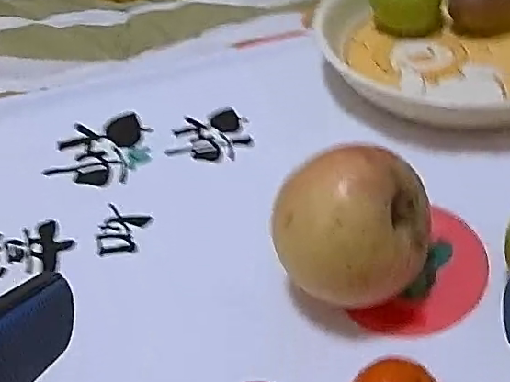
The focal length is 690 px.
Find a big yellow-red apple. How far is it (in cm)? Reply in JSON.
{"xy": [353, 216], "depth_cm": 27.4}
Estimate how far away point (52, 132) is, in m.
0.445
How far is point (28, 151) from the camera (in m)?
0.431
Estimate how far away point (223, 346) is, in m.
0.300
